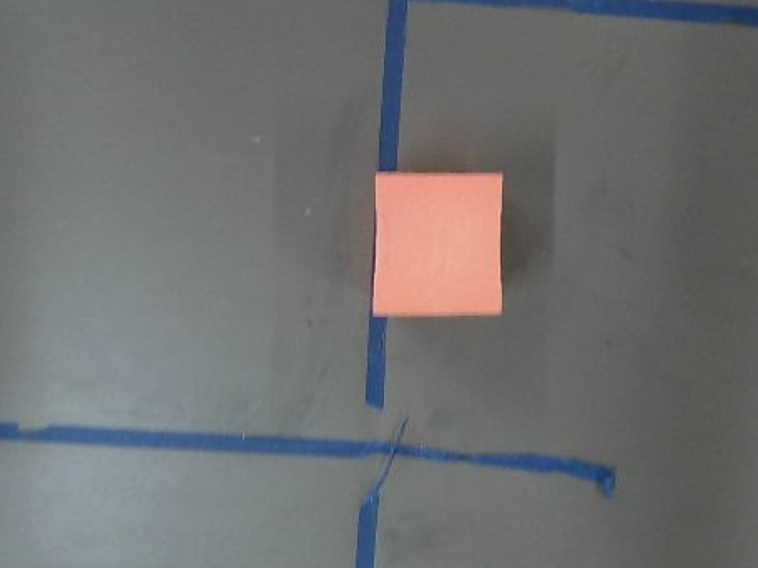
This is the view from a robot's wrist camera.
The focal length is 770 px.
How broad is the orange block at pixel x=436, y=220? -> ~0.056 m
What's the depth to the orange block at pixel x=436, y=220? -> ~0.350 m
